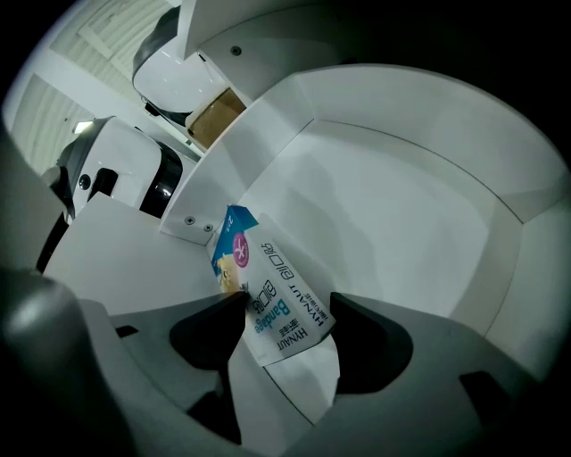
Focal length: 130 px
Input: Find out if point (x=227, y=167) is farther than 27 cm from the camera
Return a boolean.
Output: false
